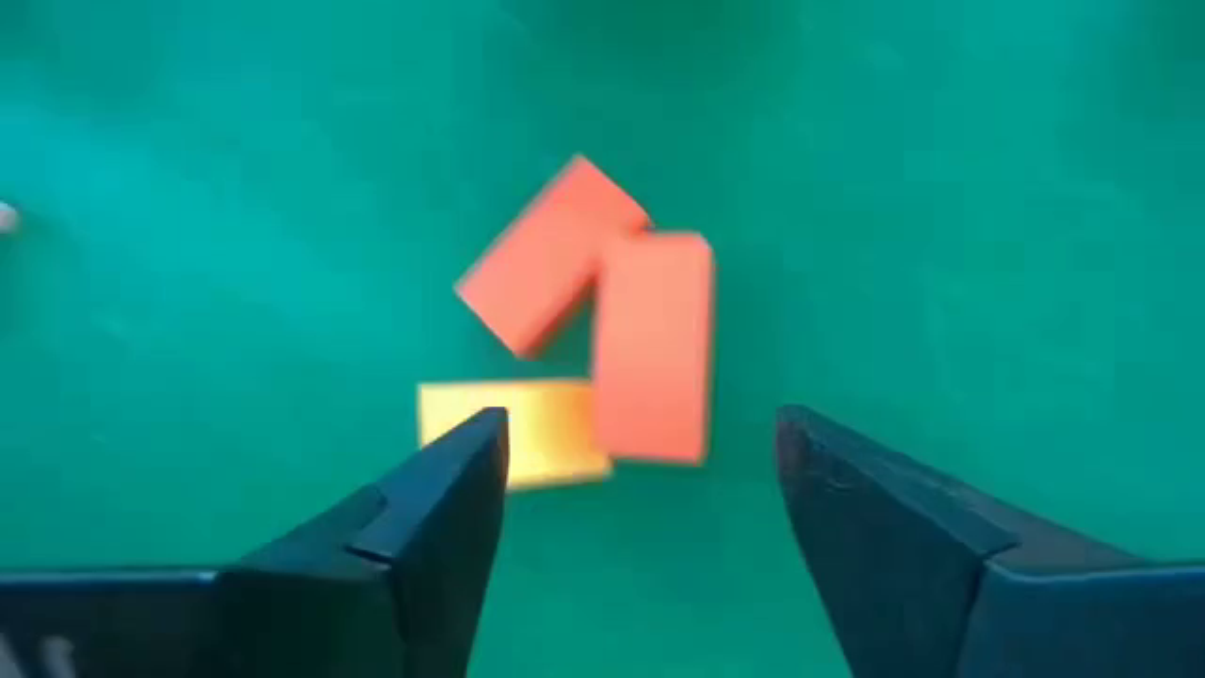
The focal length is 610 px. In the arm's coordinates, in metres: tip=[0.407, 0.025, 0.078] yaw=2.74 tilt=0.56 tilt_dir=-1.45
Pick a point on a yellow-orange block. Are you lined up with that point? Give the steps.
Yellow-orange block: pixel (558, 458)
Going straight down, the gripper lands at: (703, 427)
Gap right in the image ~ -0.044 m
Gap up in the image ~ -0.010 m
Image right, in the arm's axes = (cos(yaw), sin(yaw)) = (cos(2.74), sin(2.74)) = (-0.920, 0.391)
Image up, in the arm's axes = (-sin(yaw), cos(yaw)) = (-0.391, -0.920)
Move = gap right * image right + gap up * image up = -0.044 * (-0.920, 0.391) + (-0.010) * (-0.391, -0.920) = (0.044, -0.008) m
Goal = tip + move = (0.407, 0.025) + (0.044, -0.008) = (0.451, 0.017) m
Distance to move = sqrt(0.044**2 + (-0.008)**2) = 0.045 m
Lined up (within 0.02 m)? 0.045 >= 0.02, so no
